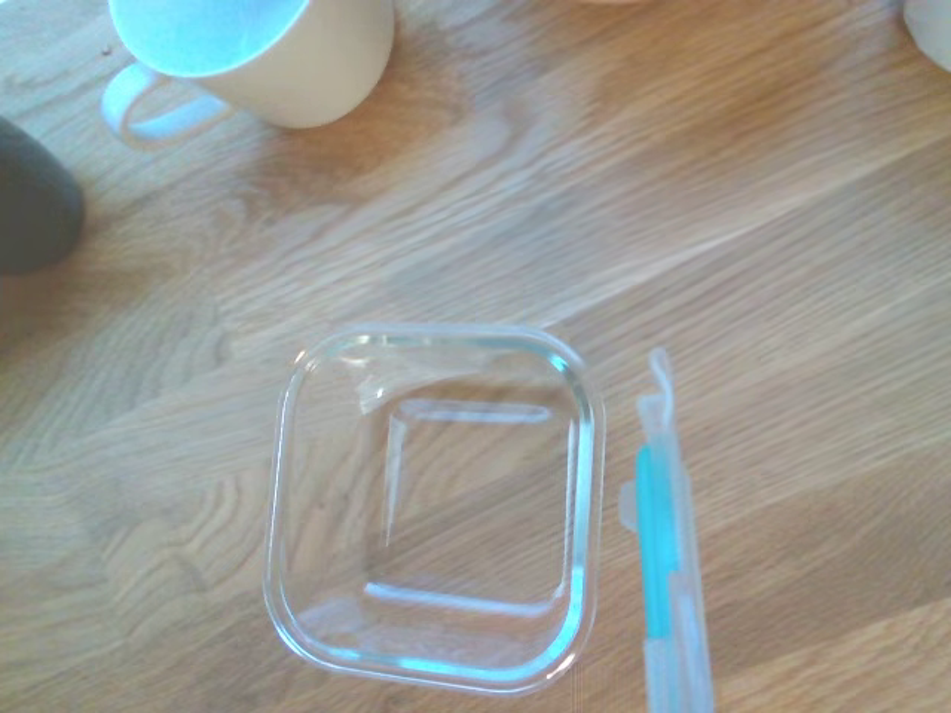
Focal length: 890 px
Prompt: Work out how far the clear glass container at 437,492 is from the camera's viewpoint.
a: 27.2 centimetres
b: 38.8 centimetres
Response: b

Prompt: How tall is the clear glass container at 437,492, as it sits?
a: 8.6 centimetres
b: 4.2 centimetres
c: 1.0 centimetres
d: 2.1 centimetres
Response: b

